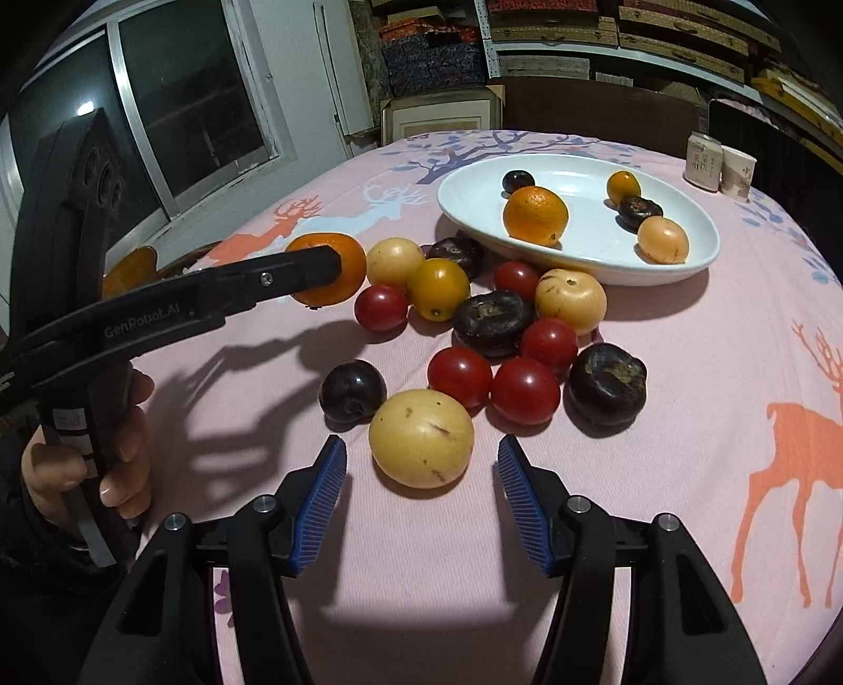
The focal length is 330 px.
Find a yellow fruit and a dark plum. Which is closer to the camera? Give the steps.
Yellow fruit: pixel (422, 446), depth ≈ 11.4 cm
Dark plum: pixel (352, 391), depth ≈ 14.6 cm
Compare the depths: 11.4 < 14.6
Closer to the camera: yellow fruit
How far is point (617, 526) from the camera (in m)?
0.069
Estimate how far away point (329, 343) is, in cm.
20.4
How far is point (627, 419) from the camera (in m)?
0.121
